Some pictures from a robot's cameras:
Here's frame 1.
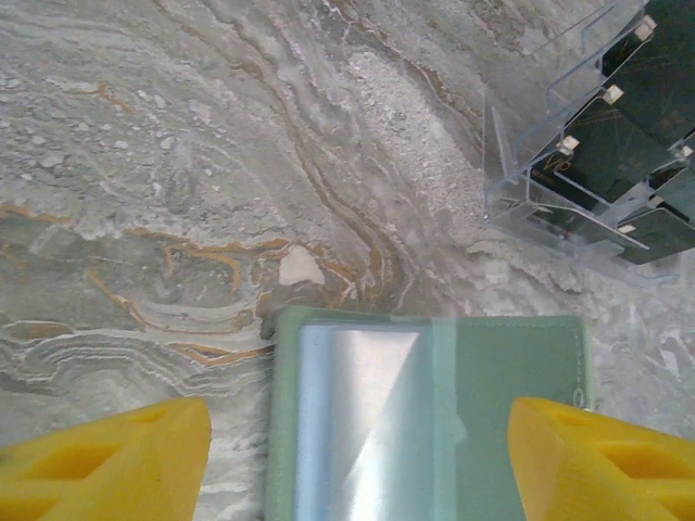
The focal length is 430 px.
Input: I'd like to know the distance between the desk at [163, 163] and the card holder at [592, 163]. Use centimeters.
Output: 23.7 centimeters
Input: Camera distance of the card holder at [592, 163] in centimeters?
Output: 25.5 centimeters
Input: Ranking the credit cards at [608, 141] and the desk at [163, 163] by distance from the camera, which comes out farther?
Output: the credit cards
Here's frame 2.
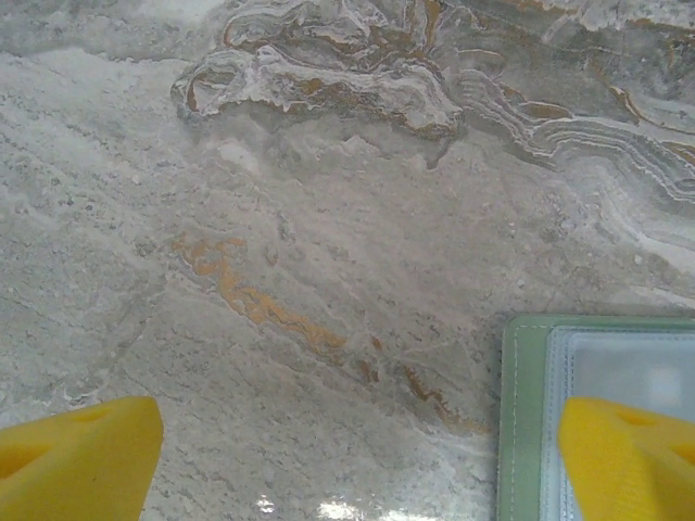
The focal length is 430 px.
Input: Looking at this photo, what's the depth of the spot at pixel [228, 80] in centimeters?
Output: 15.6 centimeters
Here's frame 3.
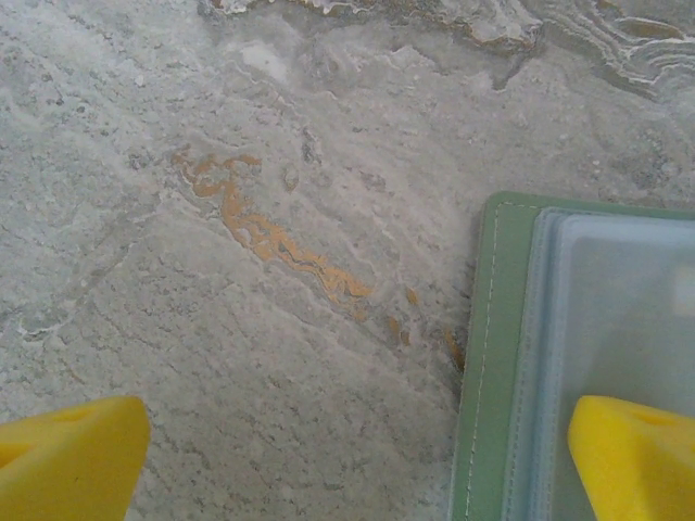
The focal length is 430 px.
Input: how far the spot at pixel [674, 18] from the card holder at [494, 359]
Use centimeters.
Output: 10.4 centimeters
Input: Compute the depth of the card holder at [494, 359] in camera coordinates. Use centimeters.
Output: 10.5 centimeters
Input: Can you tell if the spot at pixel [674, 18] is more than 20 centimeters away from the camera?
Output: no
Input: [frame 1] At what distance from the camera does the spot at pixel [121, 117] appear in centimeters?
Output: 15.5 centimeters
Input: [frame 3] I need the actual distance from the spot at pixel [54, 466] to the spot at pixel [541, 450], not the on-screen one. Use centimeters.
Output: 9.8 centimeters
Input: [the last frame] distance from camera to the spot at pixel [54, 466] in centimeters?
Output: 6.7 centimeters
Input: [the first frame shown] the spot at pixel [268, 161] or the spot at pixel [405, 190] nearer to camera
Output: the spot at pixel [268, 161]
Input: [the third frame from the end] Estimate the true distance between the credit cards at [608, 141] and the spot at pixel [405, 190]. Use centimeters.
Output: 12.7 centimeters
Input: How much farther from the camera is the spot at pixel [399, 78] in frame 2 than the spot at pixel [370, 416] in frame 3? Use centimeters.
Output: 4.0 centimeters
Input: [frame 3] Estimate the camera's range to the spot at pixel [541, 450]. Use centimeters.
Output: 10.0 centimeters
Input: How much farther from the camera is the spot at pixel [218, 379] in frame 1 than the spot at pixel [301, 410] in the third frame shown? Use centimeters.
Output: 4.6 centimeters
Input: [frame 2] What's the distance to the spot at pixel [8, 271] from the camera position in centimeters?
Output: 16.0 centimeters
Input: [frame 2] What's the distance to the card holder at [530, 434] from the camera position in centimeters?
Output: 13.6 centimeters
